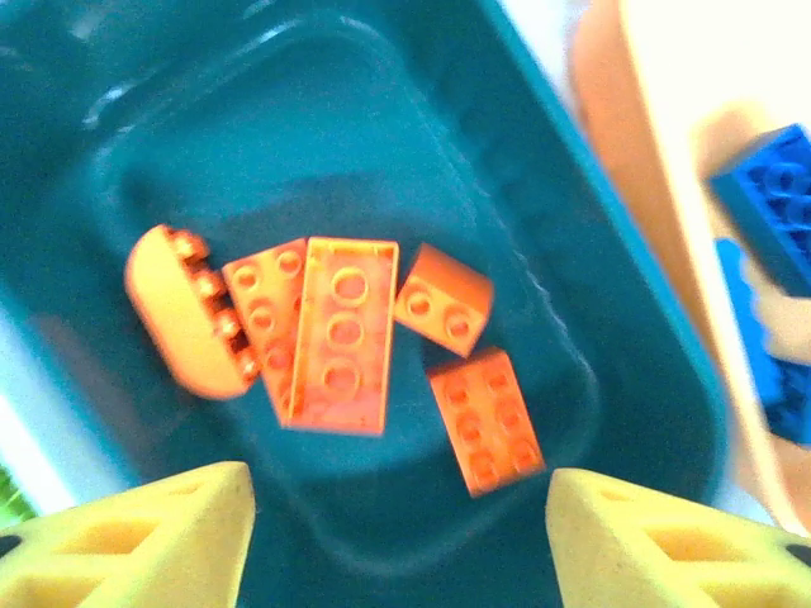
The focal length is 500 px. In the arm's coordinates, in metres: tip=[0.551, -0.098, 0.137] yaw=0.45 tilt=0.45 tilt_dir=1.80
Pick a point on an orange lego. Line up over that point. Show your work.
Orange lego: at (446, 298)
Spot straight below the gripper: (377, 403)
Offset right in the image ~ 0.025 m
Offset up in the image ~ 0.036 m
Image right, in the arm's axes = (cos(yaw), sin(yaw)) = (cos(0.45), sin(0.45)) = (0.900, 0.435)
Image up, in the arm's axes = (-sin(yaw), cos(yaw)) = (-0.435, 0.900)
Move = offset right * image right + offset up * image up = 0.025 * (0.900, 0.435) + 0.036 * (-0.435, 0.900) = (0.007, 0.043) m
Goal = tip + move = (0.551, -0.098) + (0.007, 0.043) = (0.558, -0.055) m
Distance to move = sqrt(0.007**2 + 0.043**2) = 0.044 m
Lined up before the move (within 0.02 m)? 0.044 >= 0.02, so no
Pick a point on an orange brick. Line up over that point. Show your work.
Orange brick: at (350, 275)
Spot straight below the gripper: (377, 403)
Offset right in the image ~ -0.009 m
Offset up in the image ~ 0.043 m
Image right, in the arm's axes = (cos(yaw), sin(yaw)) = (cos(0.45), sin(0.45)) = (0.900, 0.435)
Image up, in the arm's axes = (-sin(yaw), cos(yaw)) = (-0.435, 0.900)
Move = offset right * image right + offset up * image up = -0.009 * (0.900, 0.435) + 0.043 * (-0.435, 0.900) = (-0.027, 0.035) m
Goal = tip + move = (0.551, -0.098) + (-0.027, 0.035) = (0.524, -0.063) m
Distance to move = sqrt((-0.027)**2 + 0.035**2) = 0.044 m
Lined up before the move (within 0.02 m)? 0.044 >= 0.02, so no
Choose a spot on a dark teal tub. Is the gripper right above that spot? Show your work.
Dark teal tub: at (266, 123)
Spot straight below the gripper: (377, 403)
Offset right in the image ~ -0.043 m
Offset up in the image ~ 0.105 m
Image right, in the arm's axes = (cos(yaw), sin(yaw)) = (cos(0.45), sin(0.45)) = (0.900, 0.435)
Image up, in the arm's axes = (-sin(yaw), cos(yaw)) = (-0.435, 0.900)
Move = offset right * image right + offset up * image up = -0.043 * (0.900, 0.435) + 0.105 * (-0.435, 0.900) = (-0.084, 0.076) m
Goal = tip + move = (0.551, -0.098) + (-0.084, 0.076) = (0.467, -0.022) m
Distance to move = sqrt((-0.084)**2 + 0.076**2) = 0.113 m
Lined up (within 0.02 m)? 0.113 >= 0.02, so no
